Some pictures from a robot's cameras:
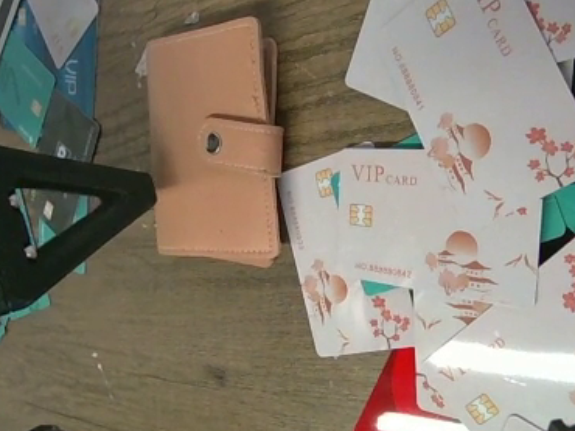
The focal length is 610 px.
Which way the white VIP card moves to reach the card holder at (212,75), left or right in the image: left.
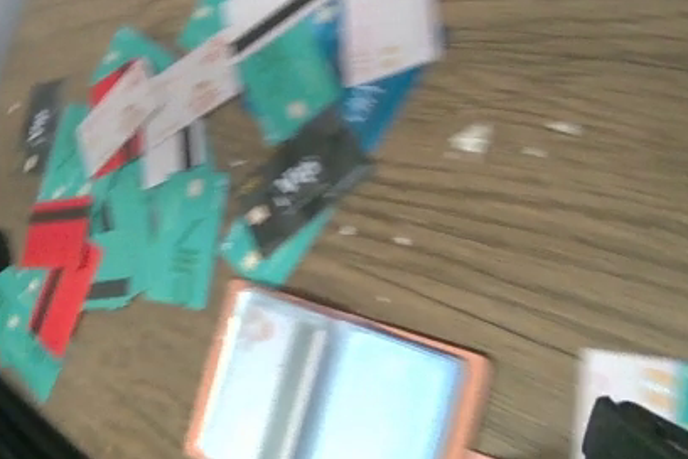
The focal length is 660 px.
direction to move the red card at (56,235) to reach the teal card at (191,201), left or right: right
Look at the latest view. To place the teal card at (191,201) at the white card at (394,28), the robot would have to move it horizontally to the right in the image.
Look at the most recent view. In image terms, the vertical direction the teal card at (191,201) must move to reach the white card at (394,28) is up.
